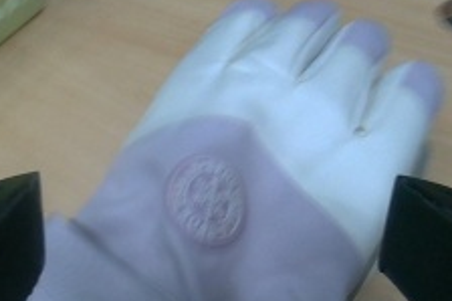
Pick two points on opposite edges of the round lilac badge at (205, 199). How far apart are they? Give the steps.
Physical size ~ 3.1 cm
Edges: (205, 156), (205, 245)
Apparent size = 245 - 156 = 89 px
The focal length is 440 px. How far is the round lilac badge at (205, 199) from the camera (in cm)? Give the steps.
Distance from the camera = focal length * physical size / apparent size = 440 * 3.1 / 89 = 15.3 cm
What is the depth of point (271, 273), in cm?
13.6
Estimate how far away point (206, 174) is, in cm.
14.8
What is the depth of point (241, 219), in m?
0.142
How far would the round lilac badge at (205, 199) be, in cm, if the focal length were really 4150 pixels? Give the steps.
Distance from the camera = focal length * physical size / apparent size = 4150 * 3.1 / 89 = 144.6 cm
